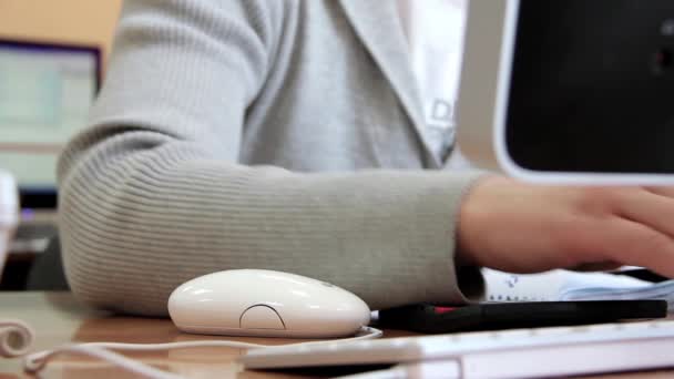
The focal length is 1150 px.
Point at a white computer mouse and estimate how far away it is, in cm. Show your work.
Position in the image: (266, 305)
Edge pixels: (169, 300), (368, 311)
Size in pixels = sqrt((368 - 169)**2 + (311 - 300)**2) = 199 px
Physical size ~ 11.0 cm
Distance from the camera = focal length * physical size / size in pixels = 1150 * 11.0 / 199 = 63.6 cm
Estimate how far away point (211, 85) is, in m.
0.88
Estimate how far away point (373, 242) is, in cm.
68.7
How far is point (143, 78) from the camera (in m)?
0.85
